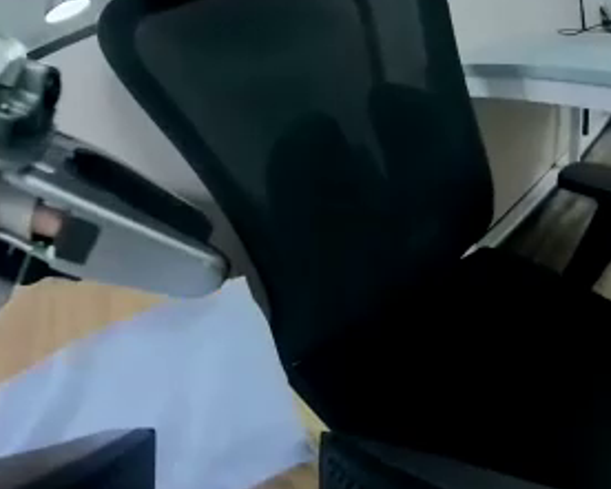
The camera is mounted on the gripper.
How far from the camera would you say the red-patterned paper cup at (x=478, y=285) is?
Red-patterned paper cup not visible
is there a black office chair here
Yes
